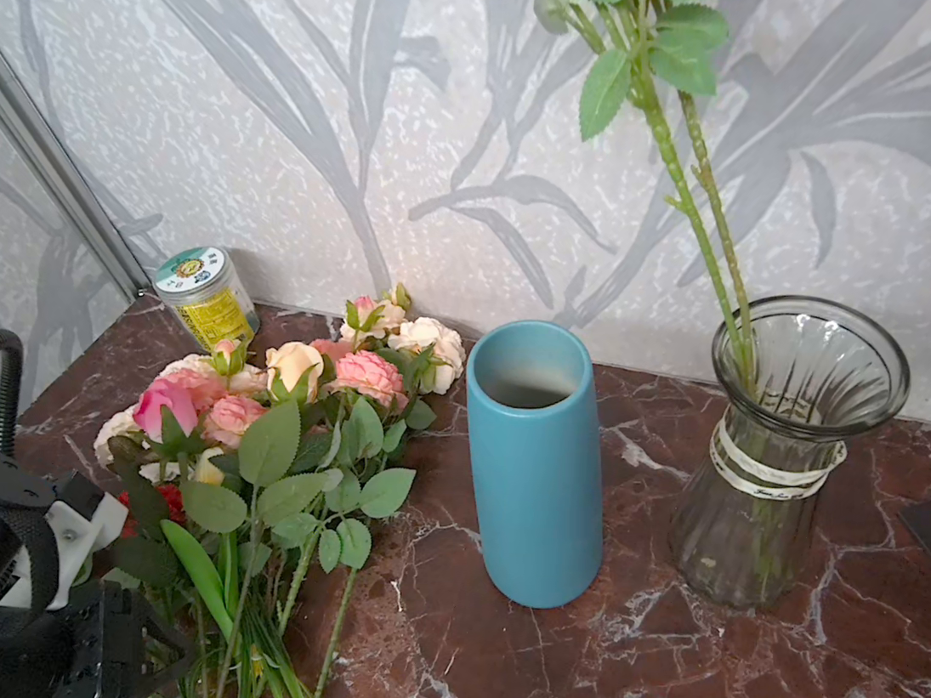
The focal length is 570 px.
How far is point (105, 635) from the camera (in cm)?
32.7
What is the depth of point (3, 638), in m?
0.29
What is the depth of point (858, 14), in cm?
37.0
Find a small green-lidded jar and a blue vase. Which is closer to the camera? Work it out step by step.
Small green-lidded jar: pixel (197, 282), depth ≈ 62.3 cm
Blue vase: pixel (560, 470), depth ≈ 33.5 cm
Comparison: 33.5 < 62.3
Closer to the camera: blue vase
